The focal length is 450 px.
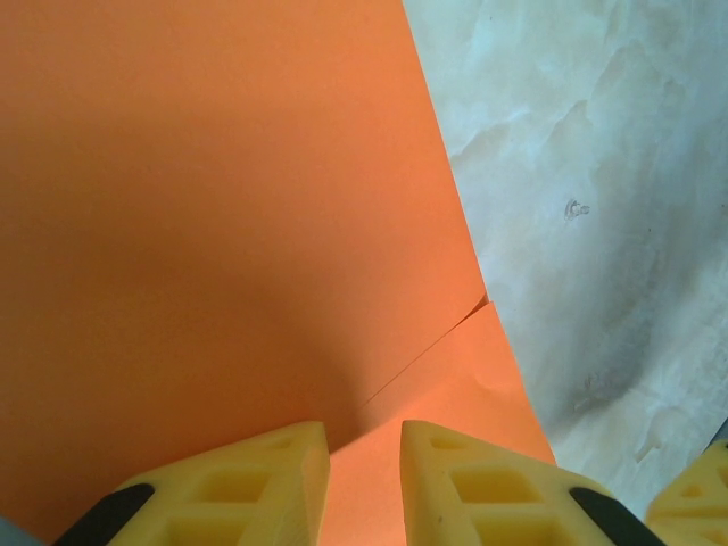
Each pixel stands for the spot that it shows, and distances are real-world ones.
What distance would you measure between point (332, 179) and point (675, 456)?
0.292 meters

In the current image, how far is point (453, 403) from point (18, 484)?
0.091 metres

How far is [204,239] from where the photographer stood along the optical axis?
6.9 centimetres

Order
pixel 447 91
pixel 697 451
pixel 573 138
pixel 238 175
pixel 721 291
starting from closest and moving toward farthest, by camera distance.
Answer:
pixel 238 175 → pixel 447 91 → pixel 573 138 → pixel 721 291 → pixel 697 451

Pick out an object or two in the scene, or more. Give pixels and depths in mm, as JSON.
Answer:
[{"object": "paper", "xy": [228, 204], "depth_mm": 70}]

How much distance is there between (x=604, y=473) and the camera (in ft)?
0.646

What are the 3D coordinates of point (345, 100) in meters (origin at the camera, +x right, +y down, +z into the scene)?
(-0.002, -0.031, 0.079)

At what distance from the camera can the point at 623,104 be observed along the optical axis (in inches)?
5.44

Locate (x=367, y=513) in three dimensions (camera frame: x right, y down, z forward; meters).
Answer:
(0.003, 0.056, 0.106)

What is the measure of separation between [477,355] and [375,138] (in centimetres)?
6.5

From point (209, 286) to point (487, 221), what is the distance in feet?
0.229

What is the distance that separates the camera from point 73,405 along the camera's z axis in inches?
2.49

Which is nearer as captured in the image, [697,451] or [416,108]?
[416,108]

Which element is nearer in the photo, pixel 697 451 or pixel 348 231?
pixel 348 231

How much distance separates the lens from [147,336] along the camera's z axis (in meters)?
0.067

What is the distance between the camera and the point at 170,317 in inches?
2.70

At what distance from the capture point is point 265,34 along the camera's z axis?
0.224 ft

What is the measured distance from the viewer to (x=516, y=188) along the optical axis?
4.51 inches
